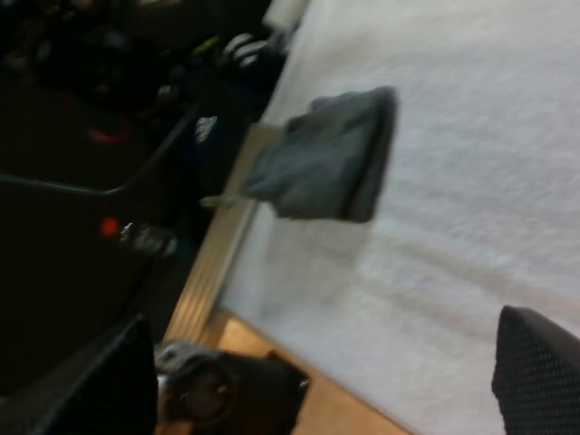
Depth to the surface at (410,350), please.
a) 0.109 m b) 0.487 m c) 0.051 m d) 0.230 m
b) 0.487 m
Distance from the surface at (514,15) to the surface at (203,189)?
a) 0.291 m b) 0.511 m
b) 0.511 m
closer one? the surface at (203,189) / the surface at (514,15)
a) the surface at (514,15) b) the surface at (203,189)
a) the surface at (514,15)
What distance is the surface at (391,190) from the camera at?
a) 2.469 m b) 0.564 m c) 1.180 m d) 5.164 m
b) 0.564 m
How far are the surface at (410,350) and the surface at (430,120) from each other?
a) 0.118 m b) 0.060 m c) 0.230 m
c) 0.230 m
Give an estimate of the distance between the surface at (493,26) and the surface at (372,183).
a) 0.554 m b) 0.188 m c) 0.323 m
b) 0.188 m
